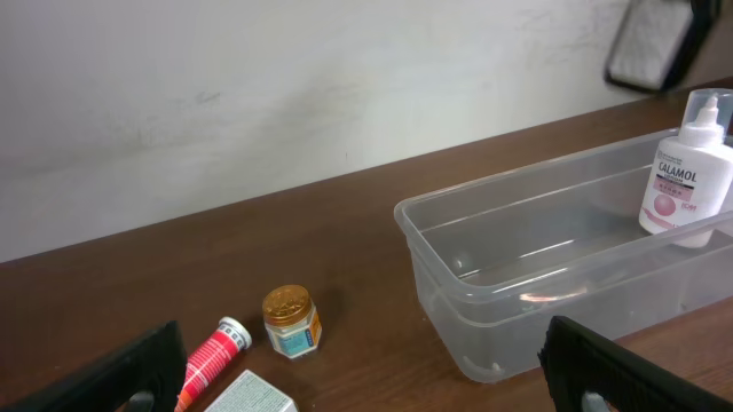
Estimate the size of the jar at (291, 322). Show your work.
Actual size ≈ 5.8 cm
Opposite edges: (280, 288), (302, 354)
Size in the image = sqrt((302 - 280)^2 + (354 - 288)^2) = 70 px
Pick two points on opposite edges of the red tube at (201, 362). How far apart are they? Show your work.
Actual size ≈ 2.5 cm
Opposite edges: (193, 354), (215, 375)
Size in the image = sqrt((215 - 193)^2 + (375 - 354)^2) = 30 px
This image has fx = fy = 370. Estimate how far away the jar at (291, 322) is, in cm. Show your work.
Distance from the camera = focal length * actual size / size in the image = 370 * 5.8 / 70 = 30.7 cm
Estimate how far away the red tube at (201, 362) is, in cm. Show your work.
Distance from the camera = focal length * actual size / size in the image = 370 * 2.5 / 30 = 30.8 cm
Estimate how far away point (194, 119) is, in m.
0.547
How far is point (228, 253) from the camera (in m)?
0.481
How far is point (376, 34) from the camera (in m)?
0.570
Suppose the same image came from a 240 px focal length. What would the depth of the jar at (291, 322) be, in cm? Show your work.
Distance from the camera = focal length * actual size / size in the image = 240 * 5.8 / 70 = 19.9 cm
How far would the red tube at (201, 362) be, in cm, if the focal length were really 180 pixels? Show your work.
Distance from the camera = focal length * actual size / size in the image = 180 * 2.5 / 30 = 15.0 cm
